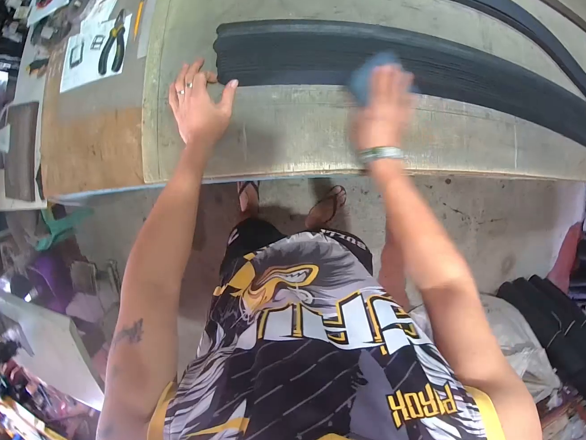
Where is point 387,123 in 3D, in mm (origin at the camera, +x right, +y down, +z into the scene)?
(155, -163, 420)

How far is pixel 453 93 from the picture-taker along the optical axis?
433 mm

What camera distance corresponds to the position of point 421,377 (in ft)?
0.619

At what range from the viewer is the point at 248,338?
241 millimetres

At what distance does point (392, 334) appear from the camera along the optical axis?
0.238 meters

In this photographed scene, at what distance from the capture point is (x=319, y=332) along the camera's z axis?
0.793 ft

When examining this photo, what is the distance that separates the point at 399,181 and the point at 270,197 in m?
0.947

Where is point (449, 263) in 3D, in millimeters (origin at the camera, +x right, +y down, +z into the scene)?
(210, 61, 327)

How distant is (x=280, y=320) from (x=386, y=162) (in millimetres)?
295

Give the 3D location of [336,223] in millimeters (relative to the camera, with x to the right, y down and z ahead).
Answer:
(212, 19, 1320)

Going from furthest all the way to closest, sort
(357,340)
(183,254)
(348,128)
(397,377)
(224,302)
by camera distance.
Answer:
(348,128) > (224,302) > (183,254) > (357,340) > (397,377)

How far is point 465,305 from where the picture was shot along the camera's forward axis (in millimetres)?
267

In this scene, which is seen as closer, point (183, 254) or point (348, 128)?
point (183, 254)

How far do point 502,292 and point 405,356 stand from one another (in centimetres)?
197.7

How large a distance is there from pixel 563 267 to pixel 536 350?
122.7 cm

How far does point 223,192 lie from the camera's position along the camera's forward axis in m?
1.271

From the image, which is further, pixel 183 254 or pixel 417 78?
pixel 417 78

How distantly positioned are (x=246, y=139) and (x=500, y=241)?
173.8 centimetres

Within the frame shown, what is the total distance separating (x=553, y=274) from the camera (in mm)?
1439

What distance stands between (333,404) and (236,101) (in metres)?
0.461

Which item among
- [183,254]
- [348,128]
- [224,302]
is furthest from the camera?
[348,128]

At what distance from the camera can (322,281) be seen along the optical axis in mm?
330

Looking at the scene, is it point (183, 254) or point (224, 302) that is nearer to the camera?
point (183, 254)
